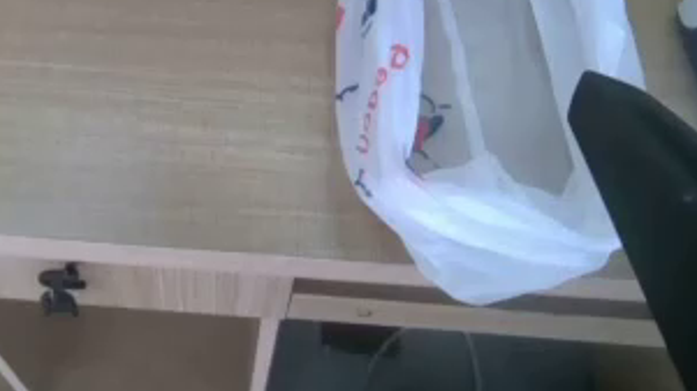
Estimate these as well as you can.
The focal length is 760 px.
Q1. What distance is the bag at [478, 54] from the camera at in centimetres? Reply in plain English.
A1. Estimated at 55.6cm.

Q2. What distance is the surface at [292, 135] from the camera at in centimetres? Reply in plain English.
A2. Estimated at 49.7cm.

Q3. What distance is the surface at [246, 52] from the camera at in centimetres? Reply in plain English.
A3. Estimated at 52.5cm.

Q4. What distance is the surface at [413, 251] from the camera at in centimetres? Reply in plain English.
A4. Estimated at 44.2cm.

